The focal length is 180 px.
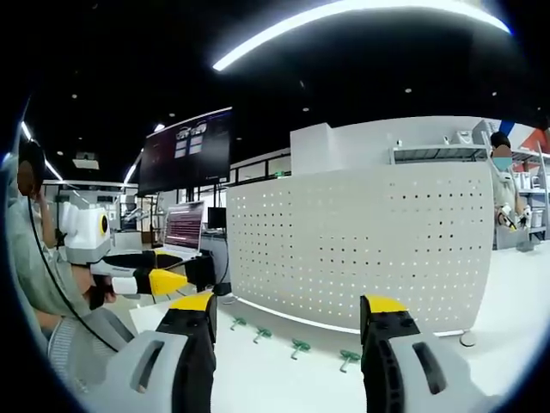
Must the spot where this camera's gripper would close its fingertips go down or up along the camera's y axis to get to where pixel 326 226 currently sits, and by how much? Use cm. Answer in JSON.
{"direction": "up", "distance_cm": 2.4}

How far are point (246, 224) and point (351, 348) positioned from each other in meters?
0.420

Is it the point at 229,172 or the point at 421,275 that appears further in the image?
the point at 229,172

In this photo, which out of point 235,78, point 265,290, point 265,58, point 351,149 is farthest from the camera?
point 351,149

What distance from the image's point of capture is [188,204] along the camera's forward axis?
82.6 centimetres

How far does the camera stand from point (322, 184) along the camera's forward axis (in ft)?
1.266

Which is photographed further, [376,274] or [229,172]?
[229,172]

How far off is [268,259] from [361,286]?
0.804 ft

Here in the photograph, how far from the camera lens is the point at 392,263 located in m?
0.303

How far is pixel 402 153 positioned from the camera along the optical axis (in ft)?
6.267

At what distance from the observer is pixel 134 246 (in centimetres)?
295.0

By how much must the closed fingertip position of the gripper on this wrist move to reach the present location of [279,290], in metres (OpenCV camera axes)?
(-0.023, 0.152, 0.323)

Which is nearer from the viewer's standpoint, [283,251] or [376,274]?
[376,274]

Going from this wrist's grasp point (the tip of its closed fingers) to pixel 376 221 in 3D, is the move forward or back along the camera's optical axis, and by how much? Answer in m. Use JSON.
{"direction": "forward", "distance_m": 0.194}

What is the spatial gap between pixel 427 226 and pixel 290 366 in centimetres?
36.3

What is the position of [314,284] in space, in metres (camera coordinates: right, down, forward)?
(0.069, 0.168, 0.396)

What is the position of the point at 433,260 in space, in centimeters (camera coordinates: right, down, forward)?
(28.6, 9.3, 25.3)

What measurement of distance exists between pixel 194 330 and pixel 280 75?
2.654 metres

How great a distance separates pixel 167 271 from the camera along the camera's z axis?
0.190 meters

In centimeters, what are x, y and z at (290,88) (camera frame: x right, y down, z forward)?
(9.6, -178.8, 220.0)

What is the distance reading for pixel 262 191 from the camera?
481 millimetres

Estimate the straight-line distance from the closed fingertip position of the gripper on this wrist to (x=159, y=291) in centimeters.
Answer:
17.7

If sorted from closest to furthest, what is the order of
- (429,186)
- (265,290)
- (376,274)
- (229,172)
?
(429,186) → (376,274) → (265,290) → (229,172)

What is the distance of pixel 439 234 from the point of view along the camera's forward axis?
0.249m

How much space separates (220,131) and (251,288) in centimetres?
63.3

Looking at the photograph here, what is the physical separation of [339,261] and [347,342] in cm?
18.9

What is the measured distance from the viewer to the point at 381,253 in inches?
12.43
